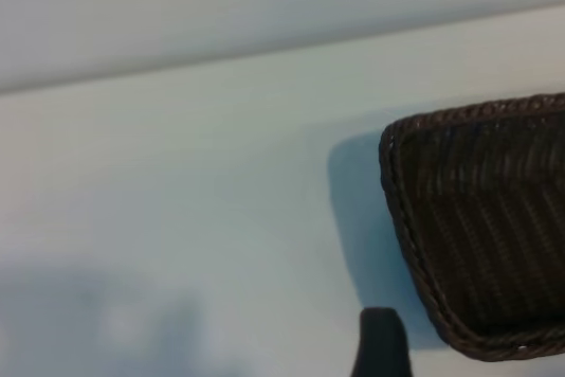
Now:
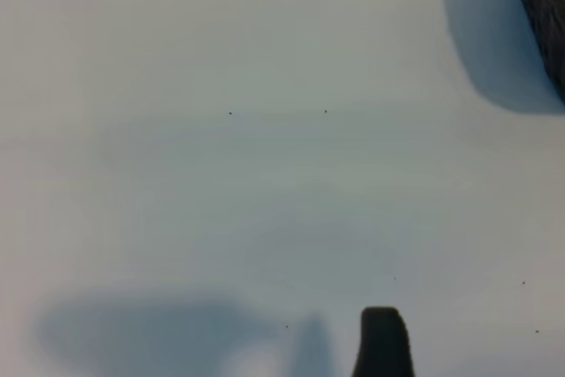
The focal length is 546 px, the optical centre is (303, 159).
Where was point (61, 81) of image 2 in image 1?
[25, 366]
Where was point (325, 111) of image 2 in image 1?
[253, 366]
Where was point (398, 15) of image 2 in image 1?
[303, 258]
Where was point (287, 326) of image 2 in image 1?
out of view
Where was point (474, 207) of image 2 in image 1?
out of view
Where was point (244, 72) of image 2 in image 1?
[183, 334]
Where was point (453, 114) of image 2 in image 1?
[352, 355]
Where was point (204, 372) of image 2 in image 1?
out of view
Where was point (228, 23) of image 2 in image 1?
[163, 284]
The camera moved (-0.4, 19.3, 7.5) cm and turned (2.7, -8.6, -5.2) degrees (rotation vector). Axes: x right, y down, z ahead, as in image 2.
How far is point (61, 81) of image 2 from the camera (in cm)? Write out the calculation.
In image 1: (25, 366)
Lens distortion: small
Corrected for the turn = (25, 366) rotated by (-2.7, 8.6, 5.2) degrees = (100, 360)
Parallax in y = 360 - 81 = 279 px
Pixels from centre = 360 - 159 = 201 px
Depth = (focal length * move down - pixels from centre * move ahead) / parallax = (546 * 19.3 - 201 * 7.5) / 279 = (10537.8 - 1507.5) / 279 = 9030.3 / 279 = 32.4 cm
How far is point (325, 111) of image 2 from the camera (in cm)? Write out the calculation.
In image 1: (253, 366)
Lens distortion: small
Corrected for the turn = (253, 366) rotated by (-2.7, 8.6, 5.2) degrees = (315, 393)
Parallax in y = 393 - 111 = 282 px
Pixels from centre = 393 - 159 = 234 px
Depth = (focal length * move down - pixels from centre * move ahead) / parallax = (546 * 19.3 - 234 * 7.5) / 282 = (10537.8 - 1755) / 282 = 8782.8 / 282 = 31.1 cm
